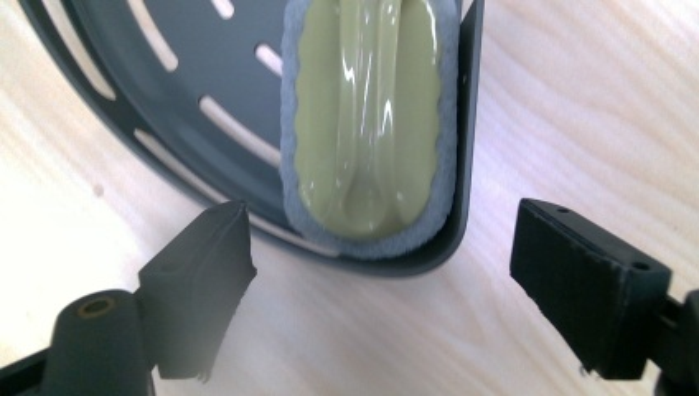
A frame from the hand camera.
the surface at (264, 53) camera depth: 18.6cm
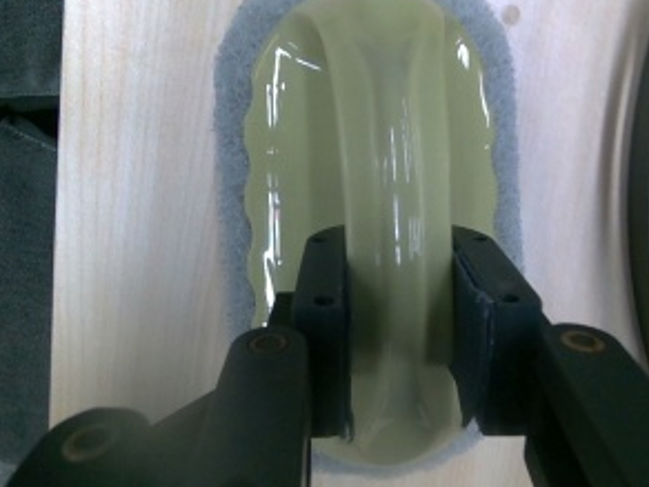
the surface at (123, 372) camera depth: 18.8cm
